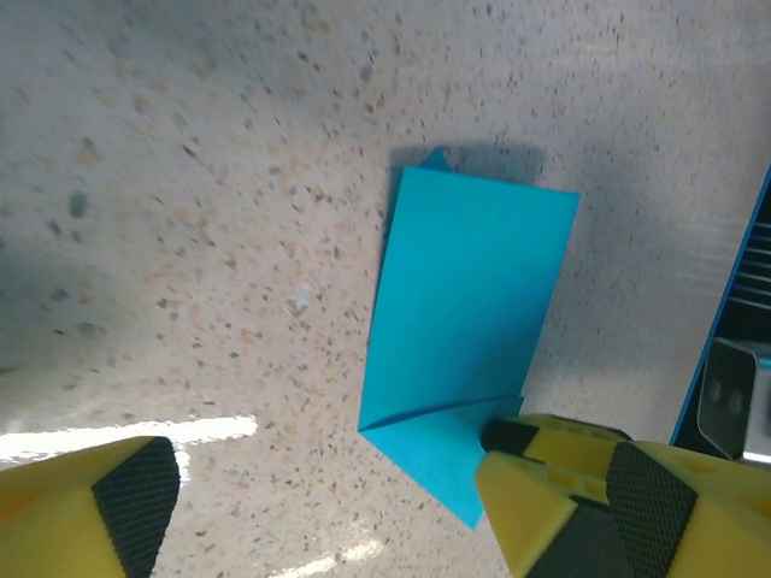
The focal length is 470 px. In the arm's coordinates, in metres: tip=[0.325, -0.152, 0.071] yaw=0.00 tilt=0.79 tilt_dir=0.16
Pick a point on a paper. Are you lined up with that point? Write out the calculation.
Paper: at (475, 249)
Going straight down, the gripper lands at: (240, 354)
Gap right in the image ≈ 0.097 m
Gap up in the image ≈ 0.014 m
Image right, in the arm's axes = (cos(yaw), sin(yaw)) = (cos(0.00), sin(0.00)) = (1.000, 0.000)
Image up, in the arm's axes = (-sin(yaw), cos(yaw)) = (0.000, 1.000)
Move = gap right × image right + gap up × image up = 0.097 × (1.000, 0.000) + 0.014 × (0.000, 1.000) = (0.097, 0.014) m
Goal = tip + move = (0.325, -0.152) + (0.097, 0.014) = (0.422, -0.138) m
Length of the move = √(0.097² + 0.014²) = 0.098 m
Lined up (within 0.02 m)? 0.098 ≥ 0.02, so no
